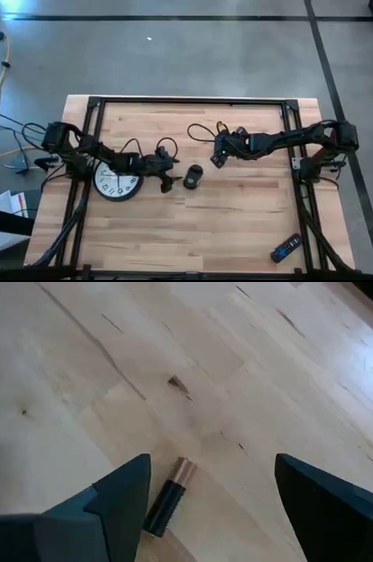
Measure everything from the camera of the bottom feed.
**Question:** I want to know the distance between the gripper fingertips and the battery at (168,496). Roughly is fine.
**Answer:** 6 cm

